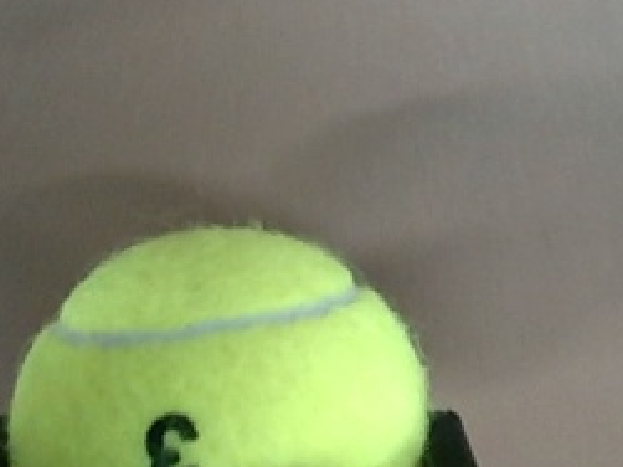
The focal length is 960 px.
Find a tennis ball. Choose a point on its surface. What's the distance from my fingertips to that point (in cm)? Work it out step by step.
Where the fingertips would meet: pixel (223, 455), depth ~ 16.4 cm
Tennis ball: pixel (222, 401), depth ~ 12.7 cm
Forward = object depth - fingertip depth = 12.7 - 16.4 = -3.7 cm
Right of the fingertips ~ 0.2 cm
Down from the fingertips ~ -2.1 cm
Distance = sqrt(forward**2 + right**2 + down**2) = sqrt((-3.7)**2 + 0.2**2 + (-2.1)**2) = 4.3 cm
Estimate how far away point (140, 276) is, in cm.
14.5
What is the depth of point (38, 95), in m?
0.193
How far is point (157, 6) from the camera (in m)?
0.188
